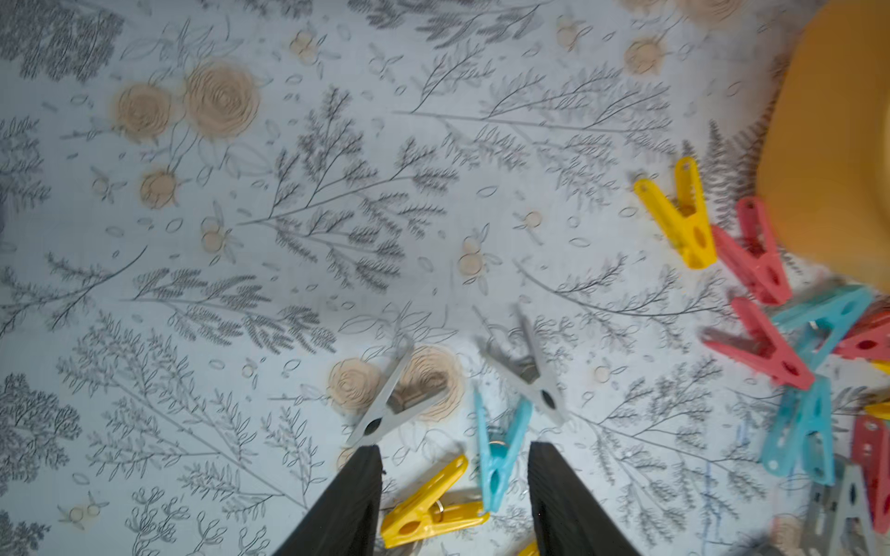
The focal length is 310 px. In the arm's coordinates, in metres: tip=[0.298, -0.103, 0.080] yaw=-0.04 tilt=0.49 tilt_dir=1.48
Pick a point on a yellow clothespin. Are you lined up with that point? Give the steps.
Yellow clothespin: at (684, 224)
Going straight down, the gripper lands at: (444, 380)
Gap right in the picture ≈ 0.124 m
Gap up in the picture ≈ 0.077 m
Picture right, in the arm's axes = (cos(yaw), sin(yaw)) = (cos(-0.04), sin(-0.04)) = (0.999, -0.040)
Picture up, in the arm's axes = (-sin(yaw), cos(yaw)) = (0.040, 0.999)
Move = gap right · picture right + gap up · picture up = 0.124 · (0.999, -0.040) + 0.077 · (0.040, 0.999) = (0.127, 0.072) m
New position = tip + move = (0.298, -0.103) + (0.127, 0.072) = (0.425, -0.031) m
Length of the move = √(0.127² + 0.072²) = 0.146 m
Lined up (within 0.02 m)? 0.146 ≥ 0.02, so no
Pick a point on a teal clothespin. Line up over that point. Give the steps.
Teal clothespin: at (804, 408)
Going straight down, the gripper lands at: (444, 380)
Gap right in the picture ≈ 0.192 m
Gap up in the picture ≈ -0.013 m
Picture right, in the arm's axes = (cos(yaw), sin(yaw)) = (cos(-0.04), sin(-0.04)) = (0.999, -0.040)
Picture up, in the arm's axes = (-sin(yaw), cos(yaw)) = (0.040, 0.999)
Move = gap right · picture right + gap up · picture up = 0.192 · (0.999, -0.040) + (-0.013) · (0.040, 0.999) = (0.191, -0.021) m
New position = tip + move = (0.298, -0.103) + (0.191, -0.021) = (0.489, -0.124) m
Length of the move = √(0.191² + (-0.021)²) = 0.192 m
Lined up already (within 0.02 m)? 0.192 ≥ 0.02, so no
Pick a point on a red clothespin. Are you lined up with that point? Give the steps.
Red clothespin: at (752, 259)
Going straight down, the gripper lands at: (444, 380)
Gap right in the picture ≈ 0.162 m
Gap up in the picture ≈ 0.061 m
Picture right, in the arm's axes = (cos(yaw), sin(yaw)) = (cos(-0.04), sin(-0.04)) = (0.999, -0.040)
Picture up, in the arm's axes = (-sin(yaw), cos(yaw)) = (0.040, 0.999)
Move = gap right · picture right + gap up · picture up = 0.162 · (0.999, -0.040) + 0.061 · (0.040, 0.999) = (0.164, 0.054) m
New position = tip + move = (0.298, -0.103) + (0.164, 0.054) = (0.462, -0.049) m
Length of the move = √(0.164² + 0.054²) = 0.173 m
Lined up (within 0.02 m)? 0.173 ≥ 0.02, so no
